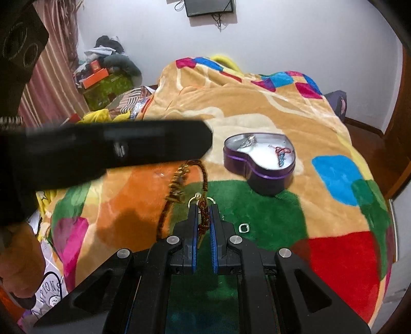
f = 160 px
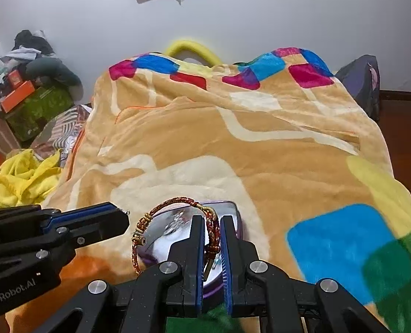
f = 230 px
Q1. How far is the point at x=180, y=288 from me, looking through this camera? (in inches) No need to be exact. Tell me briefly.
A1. 3 inches, roughly.

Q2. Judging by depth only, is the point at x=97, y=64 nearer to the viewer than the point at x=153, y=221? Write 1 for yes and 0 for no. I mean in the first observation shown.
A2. 0

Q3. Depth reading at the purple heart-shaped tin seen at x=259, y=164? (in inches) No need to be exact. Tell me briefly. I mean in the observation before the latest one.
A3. Estimated at 7 inches.

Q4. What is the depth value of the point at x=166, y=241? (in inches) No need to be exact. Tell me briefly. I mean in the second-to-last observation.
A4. It's roughly 3 inches from the lens.

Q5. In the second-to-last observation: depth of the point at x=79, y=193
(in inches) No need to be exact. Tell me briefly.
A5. 9 inches from the camera.

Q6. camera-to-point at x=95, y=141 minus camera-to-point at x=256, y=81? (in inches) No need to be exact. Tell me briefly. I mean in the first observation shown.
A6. Something like -25 inches.

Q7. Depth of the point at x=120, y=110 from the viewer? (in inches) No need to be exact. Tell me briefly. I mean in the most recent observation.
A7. Its depth is about 23 inches.

